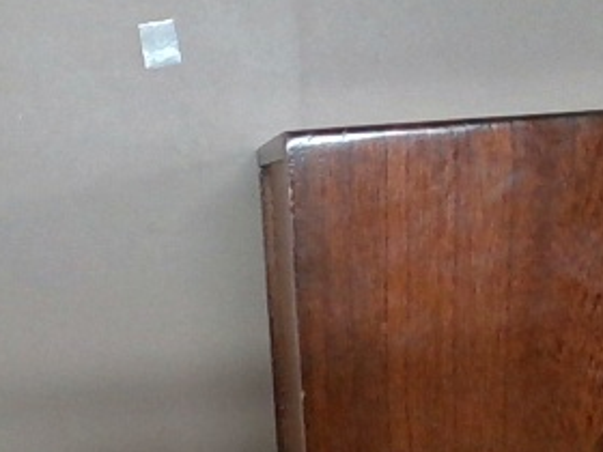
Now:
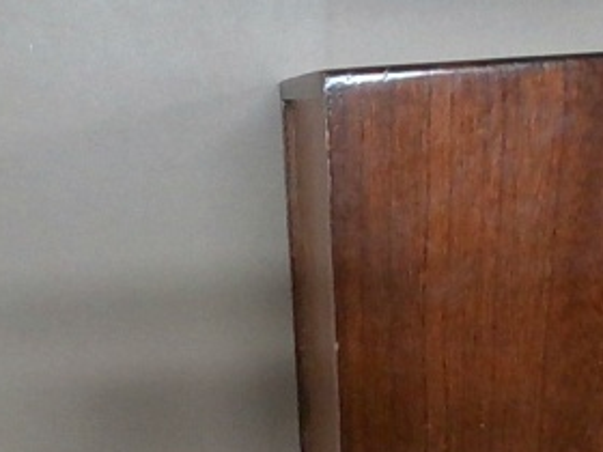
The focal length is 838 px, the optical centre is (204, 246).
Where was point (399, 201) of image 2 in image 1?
[359, 254]
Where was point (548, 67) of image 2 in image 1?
[496, 128]
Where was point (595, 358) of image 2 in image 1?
[553, 405]
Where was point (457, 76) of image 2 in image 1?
[411, 136]
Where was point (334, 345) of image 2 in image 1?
[301, 394]
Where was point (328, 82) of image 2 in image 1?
[290, 143]
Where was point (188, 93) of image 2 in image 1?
[169, 160]
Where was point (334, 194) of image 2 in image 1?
[298, 248]
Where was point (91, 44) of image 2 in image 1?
[77, 114]
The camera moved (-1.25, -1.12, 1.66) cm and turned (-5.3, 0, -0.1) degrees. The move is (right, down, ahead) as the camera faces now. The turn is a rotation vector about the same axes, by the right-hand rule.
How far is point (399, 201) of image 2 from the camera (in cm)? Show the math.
In image 1: (359, 254)
Lens distortion: small
Without the rotation = (359, 254) rotated by (5.3, 0, 0.1) degrees = (360, 177)
Disparity in x = 360 - 399 = -39 px
Pixels from centre = 360 - 204 = 156 px
Depth = (focal length * move right - pixels from centre * move ahead) / disparity = (838 * (-1.25) - 156 * 1.66) / (-39) = (-1047.5 - 258.96) / (-39) = -1306.46 / (-39) = 33.5 cm
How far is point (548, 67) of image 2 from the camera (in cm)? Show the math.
In image 1: (496, 128)
Lens distortion: small
Without the rotation = (496, 128) rotated by (5.3, 0, 0.1) degrees = (501, 48)
Disparity in x = 501 - 548 = -47 px
Pixels from centre = 501 - 204 = 297 px
Depth = (focal length * move right - pixels from centre * move ahead) / disparity = (838 * (-1.25) - 297 * 1.66) / (-47) = (-1047.5 - 493.02) / (-47) = -1540.52 / (-47) = 32.8 cm
